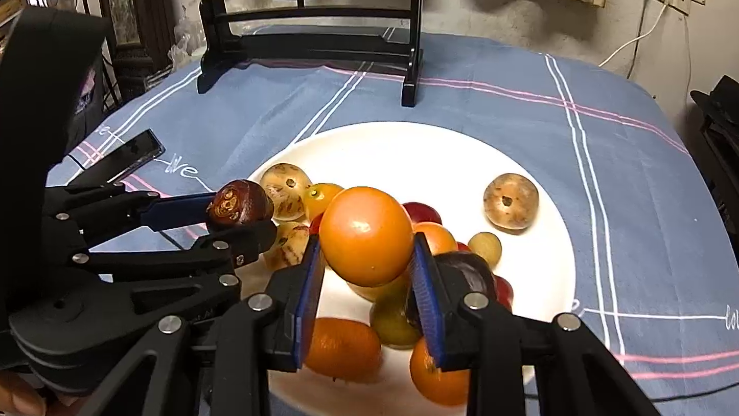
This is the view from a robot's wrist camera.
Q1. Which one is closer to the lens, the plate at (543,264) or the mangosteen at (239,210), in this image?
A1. mangosteen

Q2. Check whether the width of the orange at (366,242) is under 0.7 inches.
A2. No.

